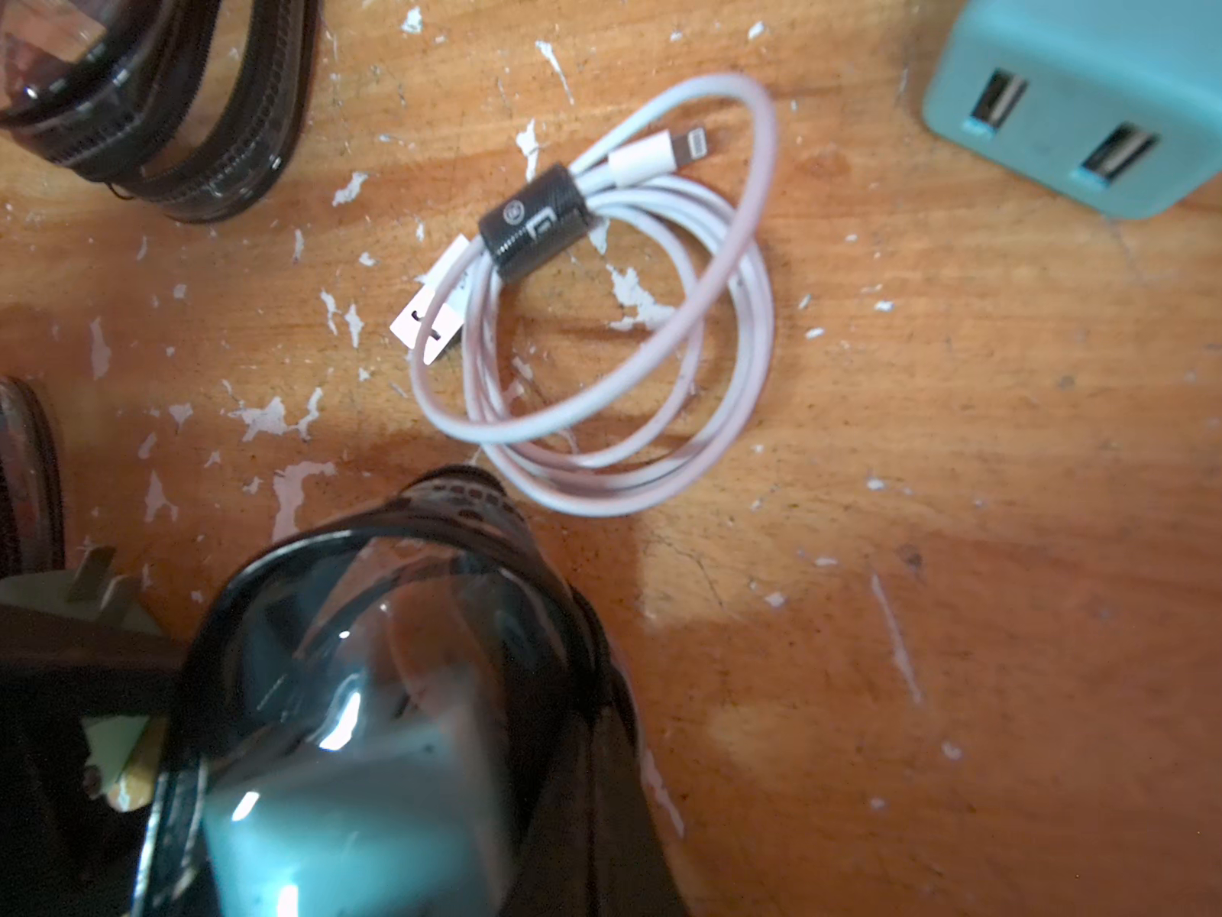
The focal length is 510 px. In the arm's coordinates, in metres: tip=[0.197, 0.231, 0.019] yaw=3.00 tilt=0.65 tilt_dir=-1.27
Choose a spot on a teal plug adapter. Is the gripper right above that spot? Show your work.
Teal plug adapter: at (1116, 100)
Where the gripper would land: (611, 720)
Error right in the picture ≈ 0.079 m
Error up in the picture ≈ 0.092 m
Picture right, in the arm's axes = (cos(yaw), sin(yaw)) = (cos(3.00), sin(3.00)) = (-0.990, 0.141)
Picture up, in the arm's axes = (-sin(yaw), cos(yaw)) = (-0.141, -0.990)
Move = error right * picture right + error up * picture up = 0.079 * (-0.990, 0.141) + 0.092 * (-0.141, -0.990) = (-0.091, -0.080) m
Target = tip + move = (0.197, 0.231) + (-0.091, -0.080) = (0.106, 0.151) m
Distance to move = sqrt((-0.091)^2 + (-0.080)^2) = 0.121 m
Lined up (within 0.02 m)? 0.121 >= 0.02, so no
